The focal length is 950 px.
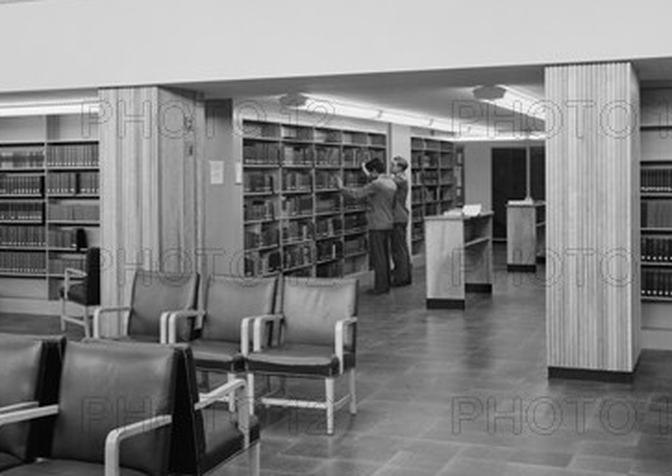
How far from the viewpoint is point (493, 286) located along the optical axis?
42.8 ft

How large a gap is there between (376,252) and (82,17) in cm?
531

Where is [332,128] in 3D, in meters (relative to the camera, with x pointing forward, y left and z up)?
(13.55, 0.05, 1.57)

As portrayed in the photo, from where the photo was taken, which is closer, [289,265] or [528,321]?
[528,321]

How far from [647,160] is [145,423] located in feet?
20.8

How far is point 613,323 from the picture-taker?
23.5 ft

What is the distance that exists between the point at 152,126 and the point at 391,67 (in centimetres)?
220

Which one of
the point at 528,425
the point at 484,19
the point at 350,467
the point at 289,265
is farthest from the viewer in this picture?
the point at 289,265

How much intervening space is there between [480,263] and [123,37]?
6.21 meters

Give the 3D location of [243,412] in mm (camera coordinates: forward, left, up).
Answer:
(4473, 437, -817)

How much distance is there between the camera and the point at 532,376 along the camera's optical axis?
7.50m

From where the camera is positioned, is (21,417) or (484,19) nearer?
(21,417)

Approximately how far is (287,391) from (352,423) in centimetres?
89

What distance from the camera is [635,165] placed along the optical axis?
7.45 meters

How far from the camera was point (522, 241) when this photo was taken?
14.9 m

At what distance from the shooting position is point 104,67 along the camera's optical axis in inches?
327

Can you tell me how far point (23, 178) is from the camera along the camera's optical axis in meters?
10.6

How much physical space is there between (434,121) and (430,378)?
9.50 metres

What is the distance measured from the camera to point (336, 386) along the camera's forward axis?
696 cm

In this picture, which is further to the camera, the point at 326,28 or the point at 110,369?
the point at 326,28

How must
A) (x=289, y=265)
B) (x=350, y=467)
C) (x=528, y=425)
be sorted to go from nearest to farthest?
(x=350, y=467), (x=528, y=425), (x=289, y=265)

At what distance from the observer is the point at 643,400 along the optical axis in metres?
6.71

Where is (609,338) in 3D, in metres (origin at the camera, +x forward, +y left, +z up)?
(7.17, -2.00, -0.73)
